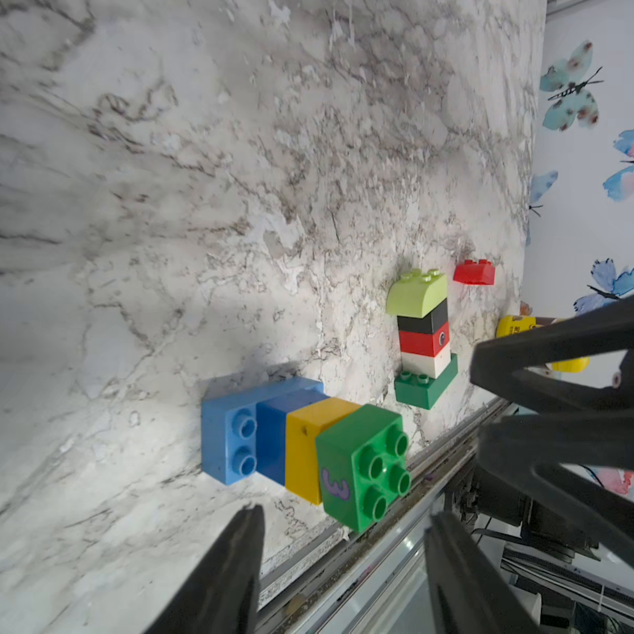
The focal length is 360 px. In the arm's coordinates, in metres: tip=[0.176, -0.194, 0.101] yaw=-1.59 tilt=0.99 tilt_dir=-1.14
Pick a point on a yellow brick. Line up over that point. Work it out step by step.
Yellow brick: at (317, 417)
Where the gripper would land: (163, 438)
Error right in the picture ≈ 0.036 m
Error up in the picture ≈ 0.009 m
Picture right, in the arm's axes = (cos(yaw), sin(yaw)) = (cos(-1.59), sin(-1.59)) = (-0.019, -1.000)
Picture up, in the arm's axes = (-sin(yaw), cos(yaw)) = (1.000, -0.019)
Move = error right * picture right + error up * picture up = 0.036 * (-0.019, -1.000) + 0.009 * (1.000, -0.019) = (0.008, -0.036) m
New position = tip + move = (0.176, -0.194) + (0.008, -0.036) = (0.184, -0.230) m
Distance to move = sqrt(0.008^2 + (-0.036)^2) = 0.037 m
Lined up before moving (within 0.02 m)? 0.037 >= 0.02, so no
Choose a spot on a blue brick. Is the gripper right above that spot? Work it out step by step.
Blue brick: at (229, 412)
Where the gripper would land: (163, 438)
Error right in the picture ≈ 0.019 m
Error up in the picture ≈ 0.008 m
Picture right, in the arm's axes = (cos(yaw), sin(yaw)) = (cos(-1.59), sin(-1.59)) = (-0.019, -1.000)
Picture up, in the arm's axes = (-sin(yaw), cos(yaw)) = (1.000, -0.019)
Move = error right * picture right + error up * picture up = 0.019 * (-0.019, -1.000) + 0.008 * (1.000, -0.019) = (0.008, -0.019) m
New position = tip + move = (0.176, -0.194) + (0.008, -0.019) = (0.184, -0.213) m
Distance to move = sqrt(0.008^2 + (-0.019)^2) = 0.021 m
Lined up (within 0.02 m)? 0.021 >= 0.02, so no
